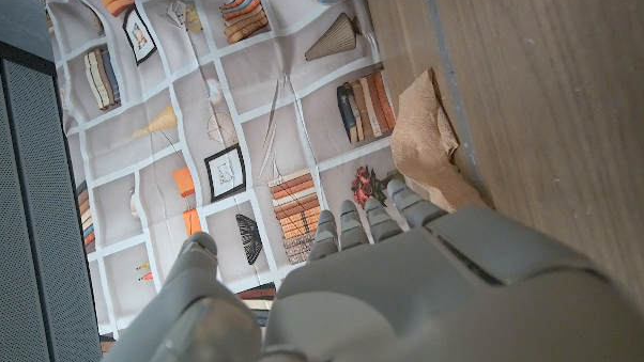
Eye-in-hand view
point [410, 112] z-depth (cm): 30
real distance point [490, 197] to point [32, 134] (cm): 181
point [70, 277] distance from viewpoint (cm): 113
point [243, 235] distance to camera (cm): 55
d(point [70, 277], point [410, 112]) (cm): 167
